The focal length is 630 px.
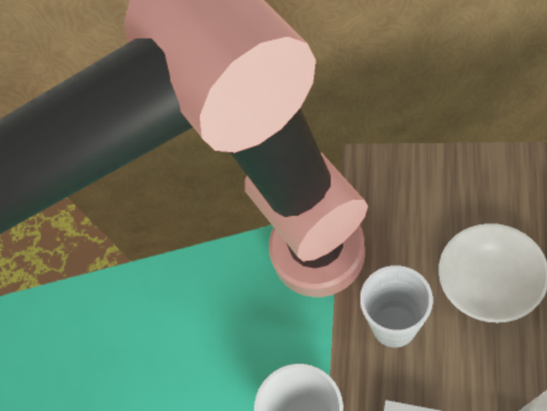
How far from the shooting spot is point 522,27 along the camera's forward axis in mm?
1046

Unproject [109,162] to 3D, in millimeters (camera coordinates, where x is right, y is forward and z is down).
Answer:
(-97, 377, -25)

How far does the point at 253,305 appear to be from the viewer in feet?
2.261

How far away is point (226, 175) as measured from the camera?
1.245m

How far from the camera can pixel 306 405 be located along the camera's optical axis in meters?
0.627

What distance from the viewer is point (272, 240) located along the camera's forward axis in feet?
2.238

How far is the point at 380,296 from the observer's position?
0.630 meters

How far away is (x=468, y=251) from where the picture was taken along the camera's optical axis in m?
0.668

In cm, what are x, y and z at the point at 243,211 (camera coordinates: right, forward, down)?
(-6.5, 138.6, 1.5)

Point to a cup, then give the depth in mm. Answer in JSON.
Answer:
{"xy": [298, 409], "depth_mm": 627}

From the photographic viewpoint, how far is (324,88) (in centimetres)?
107.3
